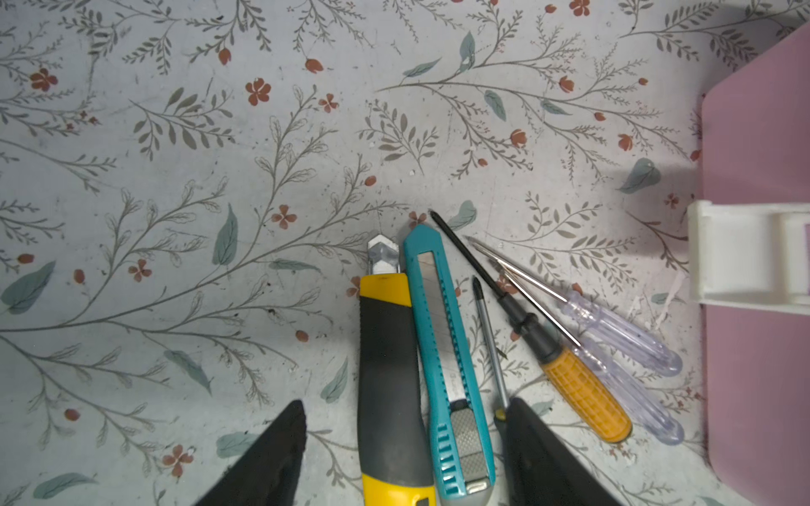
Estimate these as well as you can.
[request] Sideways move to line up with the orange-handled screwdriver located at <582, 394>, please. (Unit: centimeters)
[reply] Probably 10.1 centimeters right.
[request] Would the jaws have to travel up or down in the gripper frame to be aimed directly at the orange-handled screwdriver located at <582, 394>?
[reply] Shift down.
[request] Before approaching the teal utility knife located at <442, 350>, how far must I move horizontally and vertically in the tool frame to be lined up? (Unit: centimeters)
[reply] The gripper should go 2.4 centimeters right and 3.8 centimeters down.
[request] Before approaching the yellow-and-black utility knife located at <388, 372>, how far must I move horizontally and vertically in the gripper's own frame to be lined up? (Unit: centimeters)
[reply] Go 0.8 centimeters left and 4.0 centimeters down.
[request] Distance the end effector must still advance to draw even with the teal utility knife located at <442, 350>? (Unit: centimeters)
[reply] That'd be 6.7 centimeters.
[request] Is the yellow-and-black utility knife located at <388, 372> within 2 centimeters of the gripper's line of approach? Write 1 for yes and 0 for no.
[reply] 0
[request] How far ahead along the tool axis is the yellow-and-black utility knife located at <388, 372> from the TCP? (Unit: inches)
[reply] 2.1 inches from the fingertips.
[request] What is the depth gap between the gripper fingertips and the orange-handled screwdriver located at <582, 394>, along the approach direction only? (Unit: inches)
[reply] The orange-handled screwdriver located at <582, 394>: 1.9 inches.
